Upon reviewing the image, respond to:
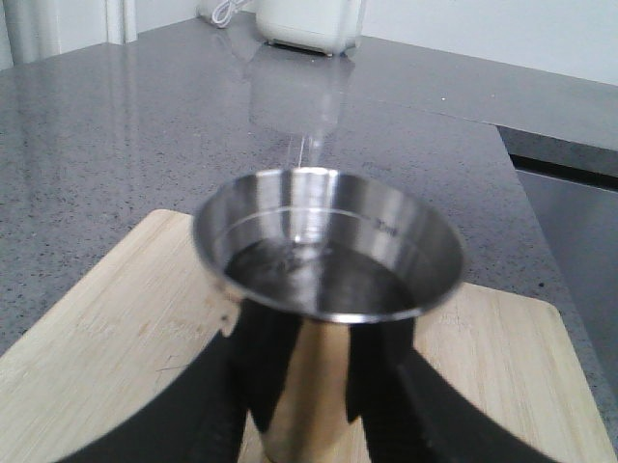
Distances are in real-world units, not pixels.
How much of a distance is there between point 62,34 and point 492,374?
69.4cm

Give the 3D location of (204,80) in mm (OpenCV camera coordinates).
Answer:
(-151, -189, 684)

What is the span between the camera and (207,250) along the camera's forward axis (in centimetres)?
8.6

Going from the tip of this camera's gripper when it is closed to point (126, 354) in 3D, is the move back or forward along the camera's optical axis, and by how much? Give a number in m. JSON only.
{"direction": "forward", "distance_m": 0.110}

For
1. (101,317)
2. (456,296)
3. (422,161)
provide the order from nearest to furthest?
(101,317)
(456,296)
(422,161)

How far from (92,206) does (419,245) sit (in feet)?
1.058

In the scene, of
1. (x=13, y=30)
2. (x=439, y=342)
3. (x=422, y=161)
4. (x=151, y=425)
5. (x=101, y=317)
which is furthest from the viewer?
(x=13, y=30)

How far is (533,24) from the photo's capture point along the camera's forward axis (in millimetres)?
1140

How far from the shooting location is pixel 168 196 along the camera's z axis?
1.284ft

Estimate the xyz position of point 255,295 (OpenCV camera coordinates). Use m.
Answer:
(-0.008, 0.012, 0.070)

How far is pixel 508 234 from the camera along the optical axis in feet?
1.400

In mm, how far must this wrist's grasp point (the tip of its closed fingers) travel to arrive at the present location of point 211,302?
160

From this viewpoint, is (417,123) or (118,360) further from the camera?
(417,123)

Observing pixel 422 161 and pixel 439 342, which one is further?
pixel 422 161

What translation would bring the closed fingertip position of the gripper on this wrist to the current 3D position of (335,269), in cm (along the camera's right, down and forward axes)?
(0.6, -2.0, -0.7)

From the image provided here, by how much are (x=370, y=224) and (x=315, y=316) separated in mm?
41

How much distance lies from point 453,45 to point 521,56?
6.57 inches

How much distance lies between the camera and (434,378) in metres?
0.085

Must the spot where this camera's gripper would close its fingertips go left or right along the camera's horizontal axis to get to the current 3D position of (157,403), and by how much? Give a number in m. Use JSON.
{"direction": "left", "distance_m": 0.023}

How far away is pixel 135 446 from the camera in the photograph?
63mm

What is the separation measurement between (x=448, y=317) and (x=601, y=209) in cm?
58.5

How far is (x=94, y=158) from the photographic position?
0.426 metres

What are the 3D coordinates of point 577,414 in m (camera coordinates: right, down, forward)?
(0.132, 0.099, 0.236)

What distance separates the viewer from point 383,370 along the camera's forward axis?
88mm

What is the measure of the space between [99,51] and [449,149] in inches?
20.69

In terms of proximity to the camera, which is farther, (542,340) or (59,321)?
(542,340)

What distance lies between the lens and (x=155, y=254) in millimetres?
294
